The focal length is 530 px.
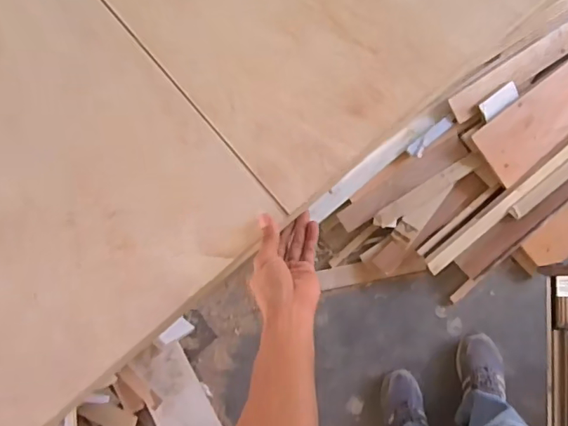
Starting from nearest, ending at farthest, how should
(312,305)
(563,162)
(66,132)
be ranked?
(312,305), (66,132), (563,162)

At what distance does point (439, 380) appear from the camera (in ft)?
4.144

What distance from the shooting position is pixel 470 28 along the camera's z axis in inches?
25.02

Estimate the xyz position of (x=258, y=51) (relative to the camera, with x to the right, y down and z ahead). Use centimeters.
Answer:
(-2.7, -19.5, 67.8)

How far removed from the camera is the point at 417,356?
129.3 centimetres

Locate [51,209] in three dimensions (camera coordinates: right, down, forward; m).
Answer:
(-0.283, 0.000, 0.685)

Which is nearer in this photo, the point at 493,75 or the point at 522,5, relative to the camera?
the point at 522,5

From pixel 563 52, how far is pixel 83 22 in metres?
1.120

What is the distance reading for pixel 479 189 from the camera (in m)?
1.287

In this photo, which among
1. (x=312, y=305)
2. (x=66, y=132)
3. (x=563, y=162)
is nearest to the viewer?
(x=312, y=305)

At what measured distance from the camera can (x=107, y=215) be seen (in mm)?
679

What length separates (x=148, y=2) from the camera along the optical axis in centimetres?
72.1

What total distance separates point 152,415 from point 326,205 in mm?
713

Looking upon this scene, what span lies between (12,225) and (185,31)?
32.3 centimetres

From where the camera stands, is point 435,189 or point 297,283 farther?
point 435,189

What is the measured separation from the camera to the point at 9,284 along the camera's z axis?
0.678 metres

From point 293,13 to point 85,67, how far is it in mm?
270

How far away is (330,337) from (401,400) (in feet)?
0.816

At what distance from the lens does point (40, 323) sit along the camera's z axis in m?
0.667

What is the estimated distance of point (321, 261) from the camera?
1.359 meters

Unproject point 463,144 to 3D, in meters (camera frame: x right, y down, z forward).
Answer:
(0.449, -0.165, 1.284)

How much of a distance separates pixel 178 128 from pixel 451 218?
0.842 metres

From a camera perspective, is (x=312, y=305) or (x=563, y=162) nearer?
(x=312, y=305)
